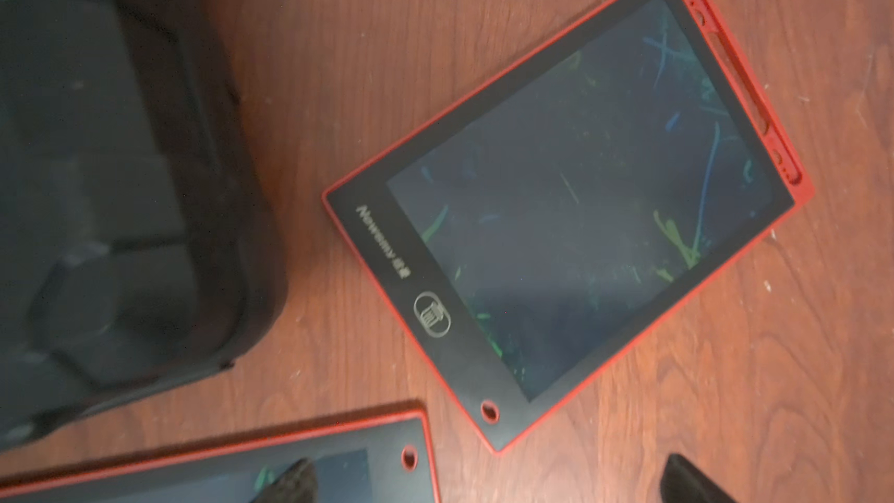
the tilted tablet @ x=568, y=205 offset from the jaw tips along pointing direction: 11 centimeters
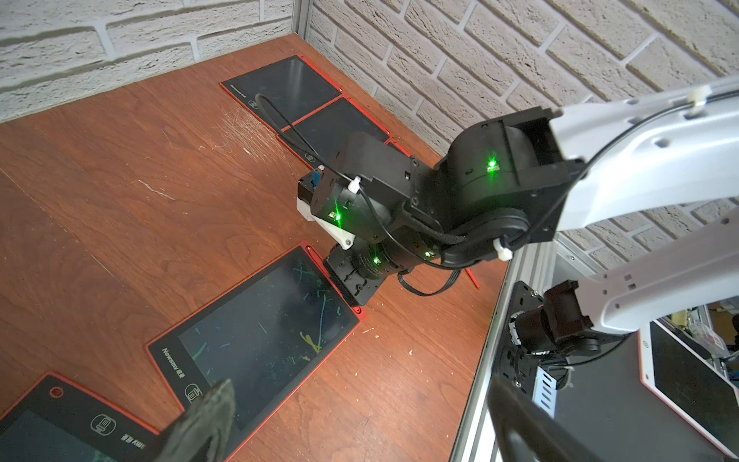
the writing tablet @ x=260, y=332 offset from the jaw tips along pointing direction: 18 centimeters
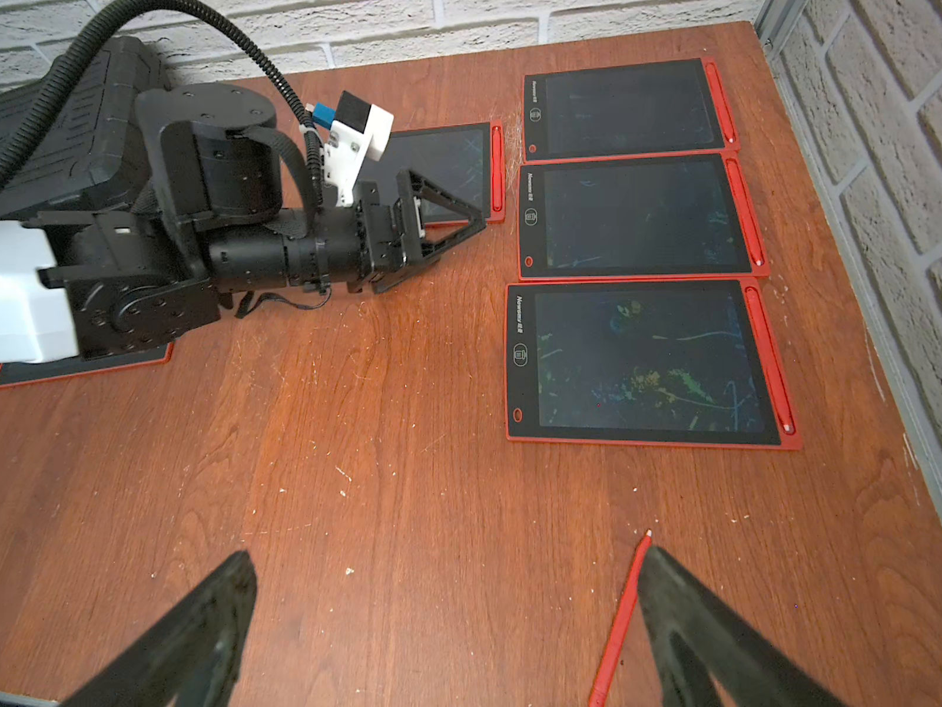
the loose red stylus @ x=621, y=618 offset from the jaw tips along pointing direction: 11 centimeters
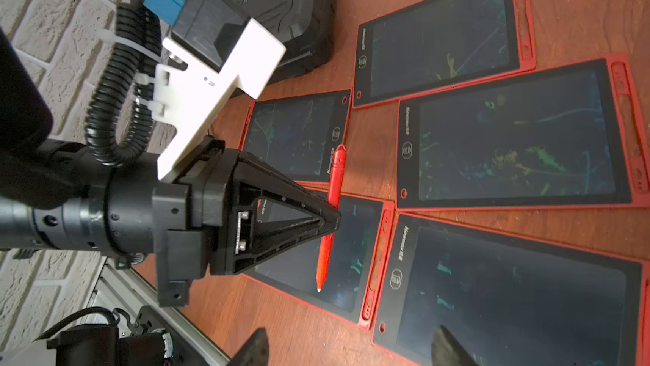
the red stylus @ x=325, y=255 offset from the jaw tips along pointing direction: 12 centimeters
